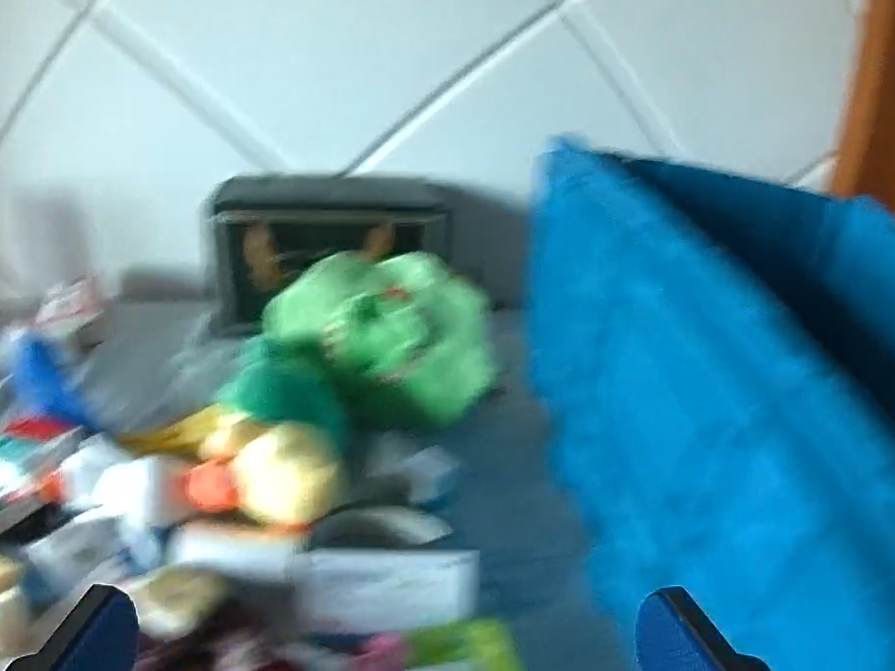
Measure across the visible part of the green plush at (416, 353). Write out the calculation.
Real size ≈ 21.1 cm
Edges: (317, 263), (472, 403)
Size in pixels = sqrt((472 - 317)^2 + (403 - 263)^2) = 209 px
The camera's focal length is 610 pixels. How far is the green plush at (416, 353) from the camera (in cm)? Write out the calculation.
Distance = focal length * real size / size in pixels = 610 * 21.1 / 209 = 61.6 cm
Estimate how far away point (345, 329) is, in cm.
57.8
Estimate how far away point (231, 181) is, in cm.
73.0
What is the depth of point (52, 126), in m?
0.688
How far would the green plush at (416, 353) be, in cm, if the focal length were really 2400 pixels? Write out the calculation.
Distance = focal length * real size / size in pixels = 2400 * 21.1 / 209 = 242.3 cm
